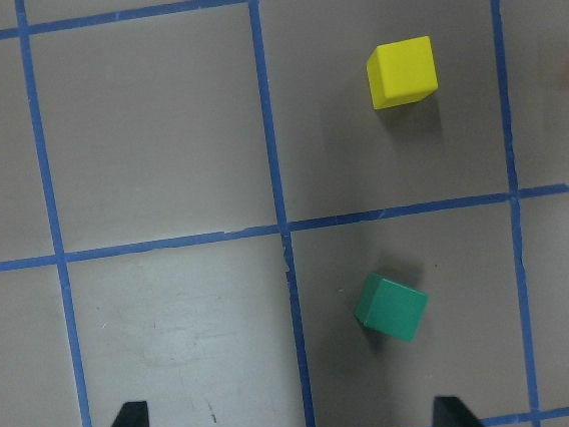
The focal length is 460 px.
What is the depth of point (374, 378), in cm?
49.7
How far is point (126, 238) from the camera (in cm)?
49.0
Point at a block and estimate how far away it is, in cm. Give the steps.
Pixel: (401, 67)
Endpoints: (369, 79), (433, 66)
Apparent size = sqrt((433 - 369)^2 + (79 - 66)^2) = 65 px
Actual size ≈ 6.0 cm
Depth = focal length * actual size / apparent size = 460 * 6.0 / 65 = 42.5 cm
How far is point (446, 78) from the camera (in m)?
0.476
